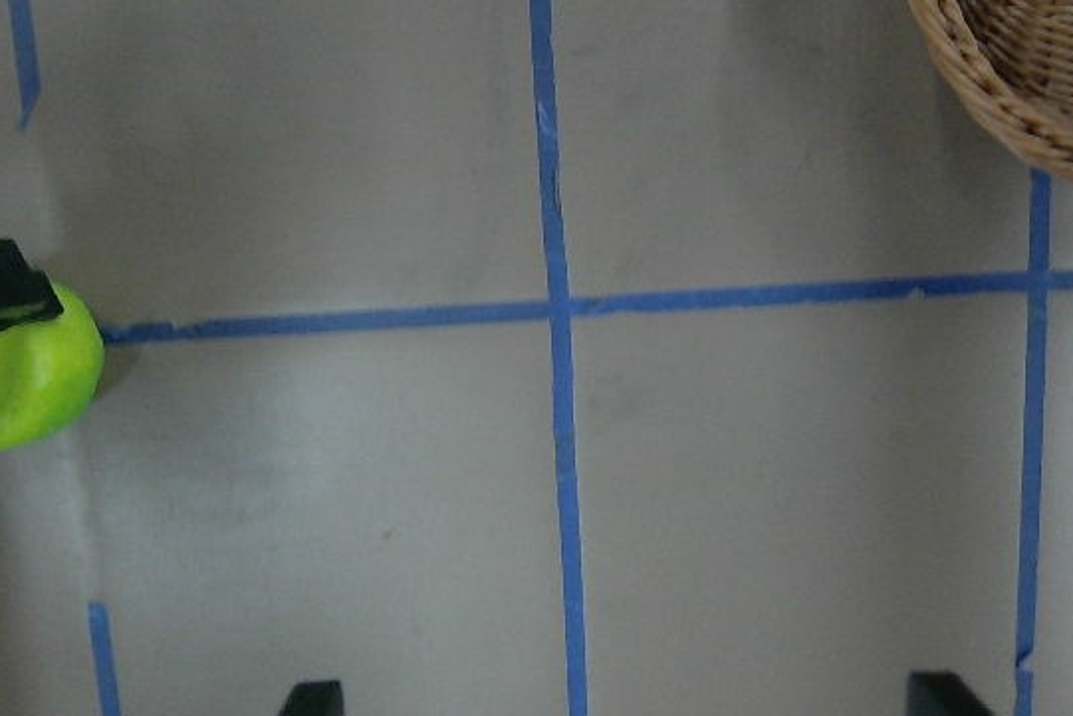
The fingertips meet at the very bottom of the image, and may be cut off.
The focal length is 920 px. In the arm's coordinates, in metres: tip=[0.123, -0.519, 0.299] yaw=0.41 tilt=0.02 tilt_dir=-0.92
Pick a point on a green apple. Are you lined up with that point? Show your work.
Green apple: at (20, 383)
Spot straight below the gripper: (575, 417)
Offset right in the picture: about -0.235 m
Offset up in the picture: about 0.030 m
Picture right, in the arm's axes = (cos(yaw), sin(yaw)) = (cos(0.41), sin(0.41)) = (0.917, 0.399)
Picture up, in the arm's axes = (-sin(yaw), cos(yaw)) = (-0.399, 0.917)
Move = offset right * picture right + offset up * picture up = -0.235 * (0.917, 0.399) + 0.030 * (-0.399, 0.917) = (-0.227, -0.066) m
New position = tip + move = (0.123, -0.519) + (-0.227, -0.066) = (-0.104, -0.585) m
Distance to move = sqrt((-0.227)^2 + (-0.066)^2) = 0.236 m
Lined up (within 0.02 m)? 0.236 >= 0.02, so no
